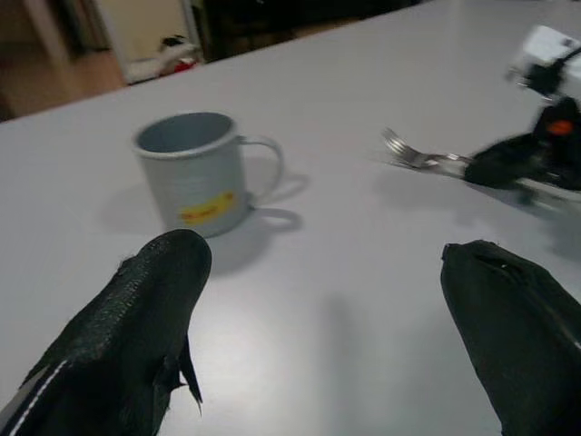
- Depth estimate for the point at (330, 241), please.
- About 0.290 m
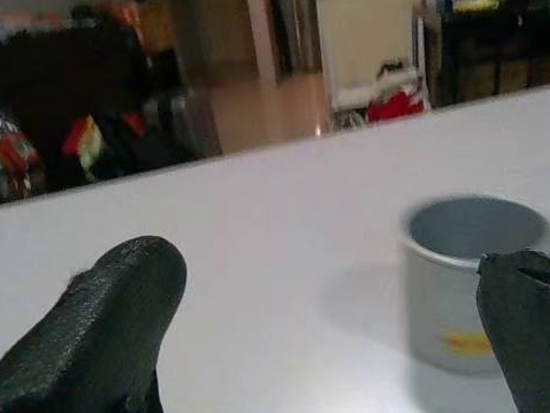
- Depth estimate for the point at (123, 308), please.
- About 0.073 m
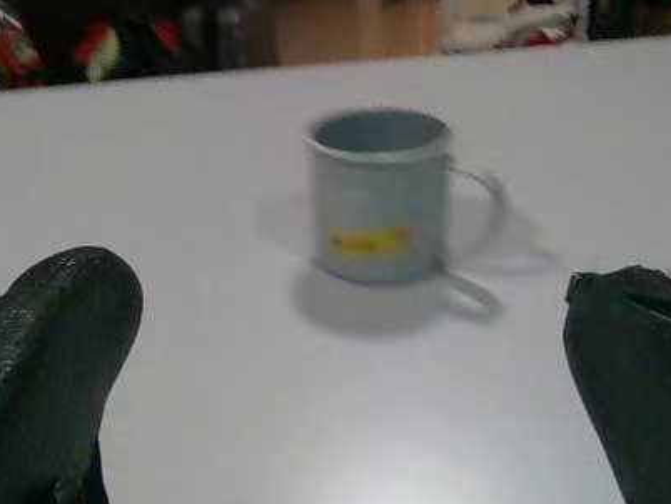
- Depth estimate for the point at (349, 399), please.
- About 0.301 m
